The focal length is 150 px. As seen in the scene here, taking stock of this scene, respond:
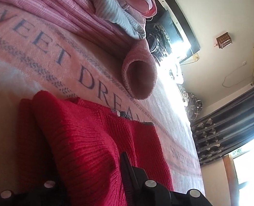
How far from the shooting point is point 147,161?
0.21 meters

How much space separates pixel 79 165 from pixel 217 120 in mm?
3128

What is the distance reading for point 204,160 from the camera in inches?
92.57

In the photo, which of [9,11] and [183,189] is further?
[183,189]

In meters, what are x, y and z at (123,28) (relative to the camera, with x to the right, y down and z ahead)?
(-0.002, -0.150, 0.272)

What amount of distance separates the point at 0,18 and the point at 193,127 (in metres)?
3.18

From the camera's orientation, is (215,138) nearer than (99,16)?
No

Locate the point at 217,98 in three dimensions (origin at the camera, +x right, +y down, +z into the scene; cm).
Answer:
(194.7, -13.1, 276.3)

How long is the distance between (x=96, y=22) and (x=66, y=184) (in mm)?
281

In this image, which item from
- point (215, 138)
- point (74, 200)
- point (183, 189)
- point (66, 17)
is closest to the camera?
point (74, 200)

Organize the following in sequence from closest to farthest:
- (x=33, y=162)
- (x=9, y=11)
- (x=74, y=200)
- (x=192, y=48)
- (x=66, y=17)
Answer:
(x=74, y=200) < (x=33, y=162) < (x=9, y=11) < (x=66, y=17) < (x=192, y=48)

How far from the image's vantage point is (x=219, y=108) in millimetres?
2648

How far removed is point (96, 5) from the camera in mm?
221

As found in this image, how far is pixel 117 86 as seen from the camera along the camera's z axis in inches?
12.37

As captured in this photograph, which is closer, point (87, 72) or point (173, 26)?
point (87, 72)

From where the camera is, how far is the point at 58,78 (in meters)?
0.17

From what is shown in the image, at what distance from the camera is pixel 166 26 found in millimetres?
1390

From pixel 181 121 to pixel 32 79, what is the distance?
0.87 meters

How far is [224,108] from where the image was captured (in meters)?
2.58

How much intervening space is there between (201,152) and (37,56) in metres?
2.92

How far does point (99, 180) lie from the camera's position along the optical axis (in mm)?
84

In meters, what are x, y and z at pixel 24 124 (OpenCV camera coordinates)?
(-0.086, 0.017, 0.103)

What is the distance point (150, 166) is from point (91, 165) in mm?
144
